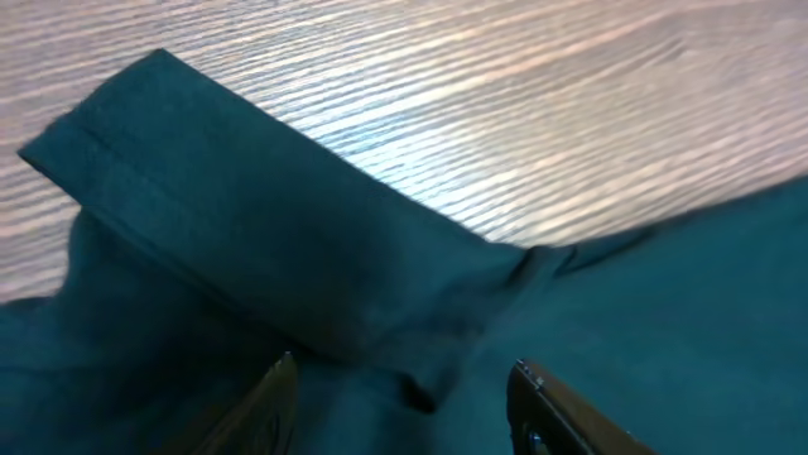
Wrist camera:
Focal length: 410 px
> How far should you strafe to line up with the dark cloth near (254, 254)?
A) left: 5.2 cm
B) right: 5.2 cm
A
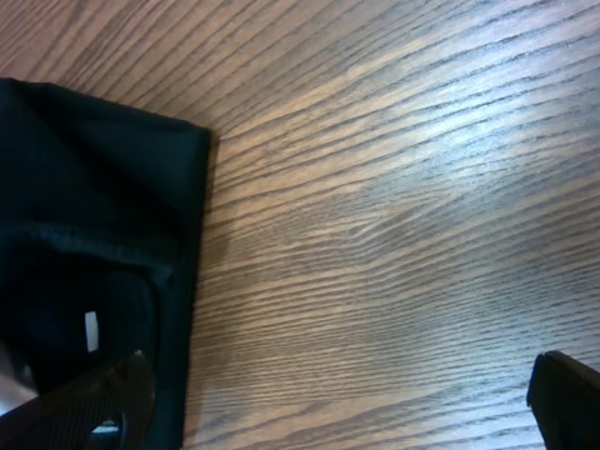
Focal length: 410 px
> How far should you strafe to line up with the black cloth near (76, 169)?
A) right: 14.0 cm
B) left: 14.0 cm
B
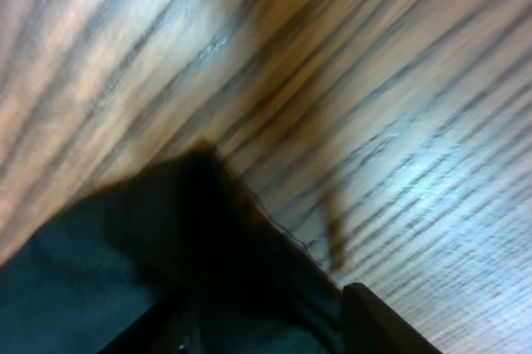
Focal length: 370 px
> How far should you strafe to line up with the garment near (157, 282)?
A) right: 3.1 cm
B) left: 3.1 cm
B
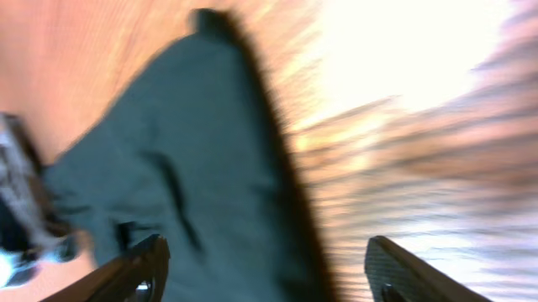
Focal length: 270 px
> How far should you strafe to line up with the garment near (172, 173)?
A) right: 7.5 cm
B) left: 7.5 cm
B
